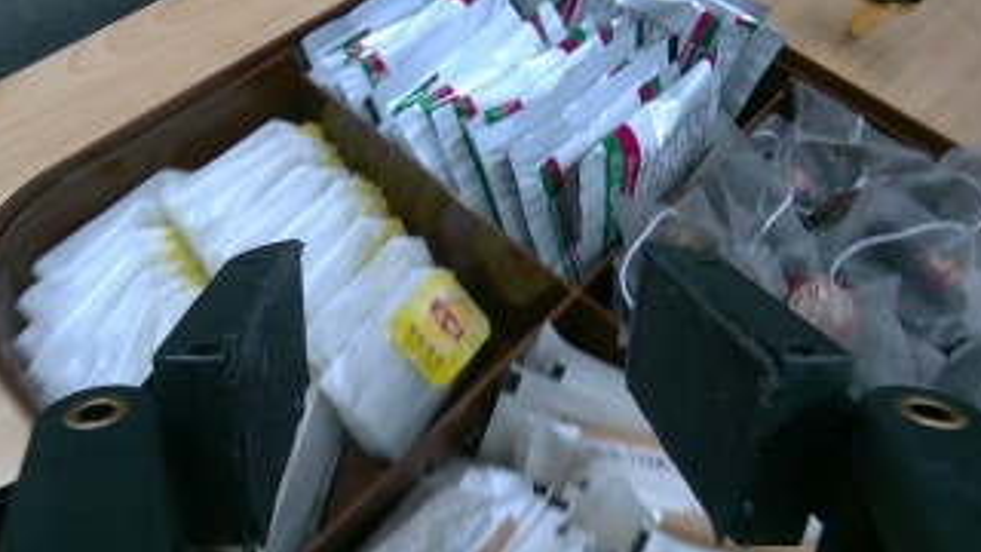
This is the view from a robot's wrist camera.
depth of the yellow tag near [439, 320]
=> 8.3 in
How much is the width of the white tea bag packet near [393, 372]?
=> 1.3 in
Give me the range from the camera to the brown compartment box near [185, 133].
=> 8.4 in
